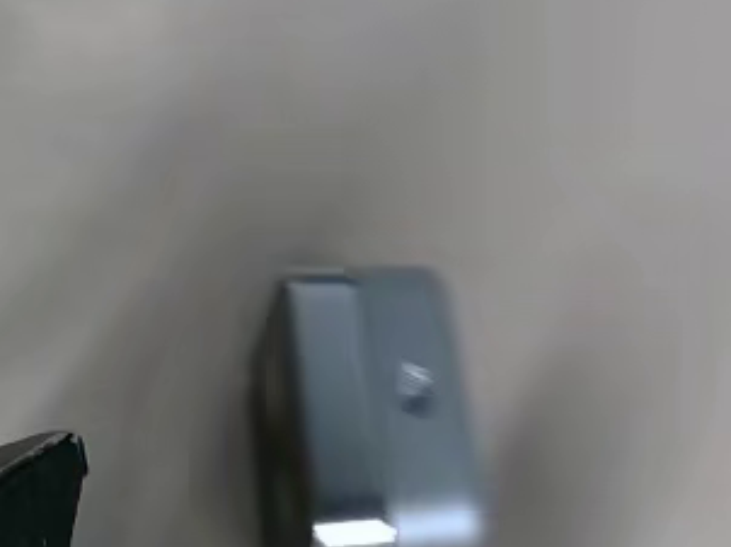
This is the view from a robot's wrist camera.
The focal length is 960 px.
Operator: What's the camera's distance to the point at (538,468) (centimeters)? Return JSON.
Robot: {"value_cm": 16.5}
Operator: The point at (327,402) or the point at (13,289), farther from camera? Return JSON.
Robot: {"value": "point at (13,289)"}
Operator: If I'm looking through this camera, how far away is the point at (400,335) (centimeters)? Return JSON.
Robot: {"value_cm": 14.7}
Operator: What's the depth of the point at (226,458) in this frame (centimeters)? Return JSON.
Robot: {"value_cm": 15.9}
Operator: Given 7 cm, is the point at (226,492) nearer the camera than that? Return JSON.
Robot: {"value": false}
Operator: Checking: how far is the point at (439,424) from the point at (400,335) (centimeters)? Return JSON.
Robot: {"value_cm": 1.5}
Operator: How far are the point at (327,402) and the point at (226,492) from each other (centimeters)? Return JSON.
Robot: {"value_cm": 3.0}
